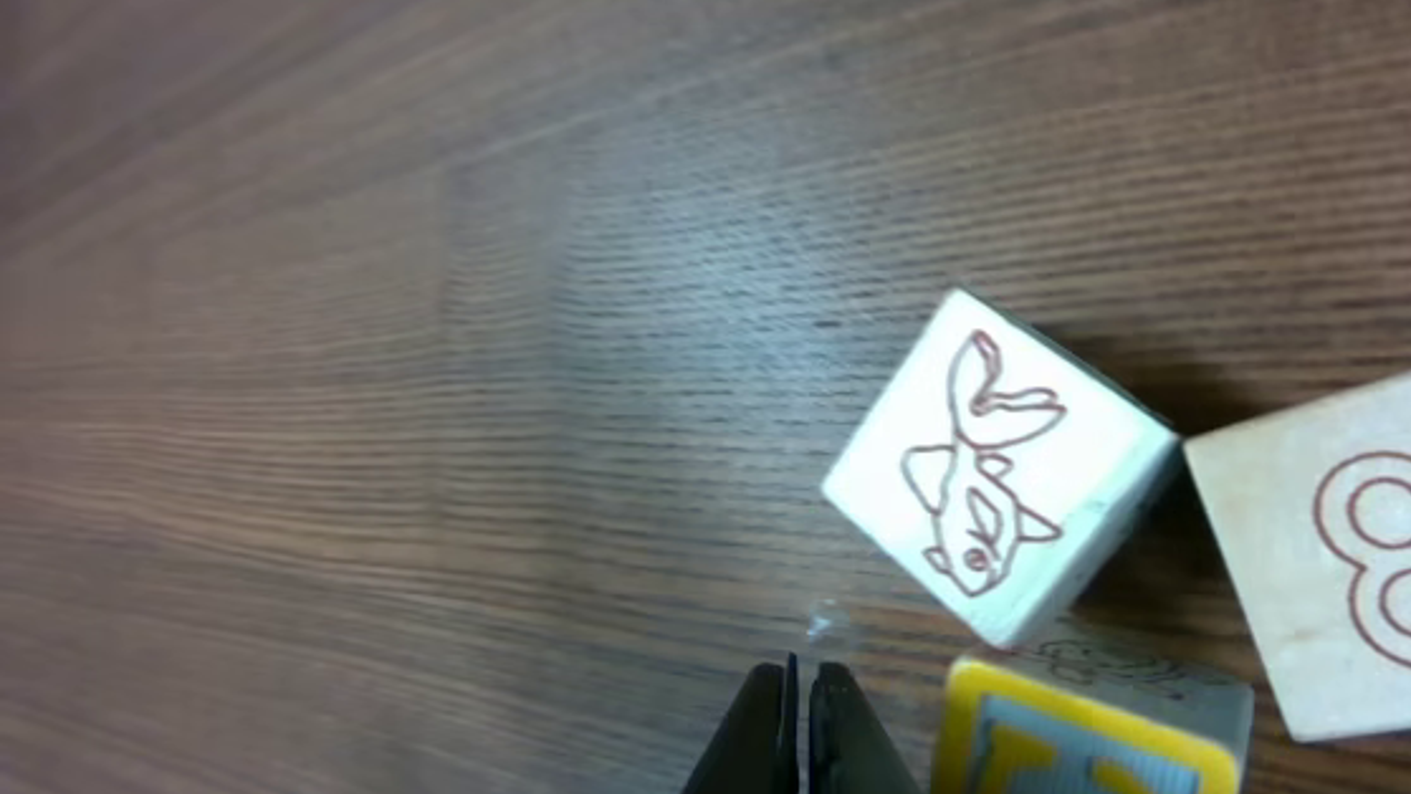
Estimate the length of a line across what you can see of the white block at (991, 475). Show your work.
Physical size: about 3.0 cm
Opposite edges: (916, 574), (1077, 363)
Apparent size = sqrt((1077 - 916)^2 + (574 - 363)^2) = 265 px
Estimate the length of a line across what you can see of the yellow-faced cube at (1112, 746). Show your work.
Physical size: about 2.9 cm
Opposite edges: (942, 729), (1241, 759)
Apparent size = sqrt((1241 - 942)^2 + (759 - 729)^2) = 301 px
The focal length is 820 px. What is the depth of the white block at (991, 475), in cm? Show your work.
Depth = focal length * physical size / apparent size = 820 * 3.0 / 265 = 9.3 cm
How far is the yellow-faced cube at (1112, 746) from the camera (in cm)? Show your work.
Depth = focal length * physical size / apparent size = 820 * 2.9 / 301 = 7.9 cm
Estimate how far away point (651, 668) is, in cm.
15.1
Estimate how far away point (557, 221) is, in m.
0.17
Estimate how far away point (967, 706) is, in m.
0.09
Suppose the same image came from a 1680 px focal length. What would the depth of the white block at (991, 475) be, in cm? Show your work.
Depth = focal length * physical size / apparent size = 1680 * 3.0 / 265 = 19.0 cm
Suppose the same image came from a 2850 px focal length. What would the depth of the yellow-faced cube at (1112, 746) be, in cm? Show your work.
Depth = focal length * physical size / apparent size = 2850 * 2.9 / 301 = 27.5 cm
